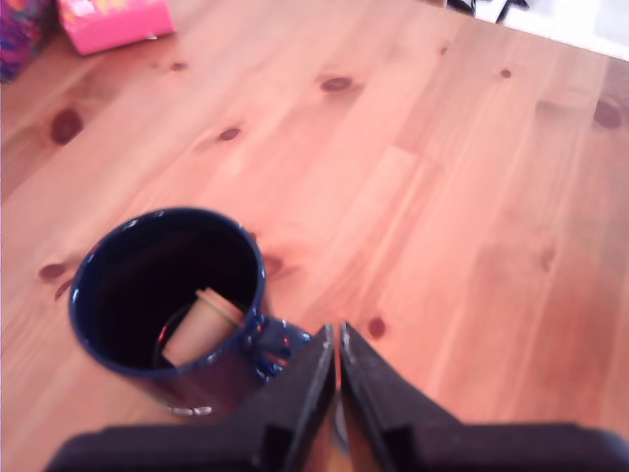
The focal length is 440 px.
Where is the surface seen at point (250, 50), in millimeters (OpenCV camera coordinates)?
(-64, -180, 422)

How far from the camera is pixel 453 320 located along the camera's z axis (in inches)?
11.09

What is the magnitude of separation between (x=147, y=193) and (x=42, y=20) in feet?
0.734

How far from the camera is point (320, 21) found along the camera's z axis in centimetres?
44.7

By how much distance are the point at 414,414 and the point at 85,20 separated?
17.60 inches

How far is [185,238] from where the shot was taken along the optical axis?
0.224 metres

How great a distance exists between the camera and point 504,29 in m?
0.439

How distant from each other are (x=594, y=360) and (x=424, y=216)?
138 mm

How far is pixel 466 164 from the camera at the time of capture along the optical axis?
34.9cm

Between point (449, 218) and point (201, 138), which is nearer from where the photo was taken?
point (449, 218)

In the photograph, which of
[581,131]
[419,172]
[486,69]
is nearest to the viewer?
[419,172]

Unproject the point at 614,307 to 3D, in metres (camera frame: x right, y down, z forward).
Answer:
(0.191, 0.043, 0.287)

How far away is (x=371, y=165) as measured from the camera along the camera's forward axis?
349mm

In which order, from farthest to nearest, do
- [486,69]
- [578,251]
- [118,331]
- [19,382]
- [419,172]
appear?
[486,69] → [419,172] → [578,251] → [19,382] → [118,331]

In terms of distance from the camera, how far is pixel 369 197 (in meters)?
0.333

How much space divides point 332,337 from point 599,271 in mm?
260

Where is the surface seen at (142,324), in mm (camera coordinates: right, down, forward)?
(-97, 47, 247)

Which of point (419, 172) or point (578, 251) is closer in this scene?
point (578, 251)

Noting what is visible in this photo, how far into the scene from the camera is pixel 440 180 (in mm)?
341

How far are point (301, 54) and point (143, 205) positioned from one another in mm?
208

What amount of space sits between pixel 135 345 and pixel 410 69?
1.077ft

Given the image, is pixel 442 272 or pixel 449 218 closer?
pixel 442 272

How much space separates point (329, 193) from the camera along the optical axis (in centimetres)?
33.5
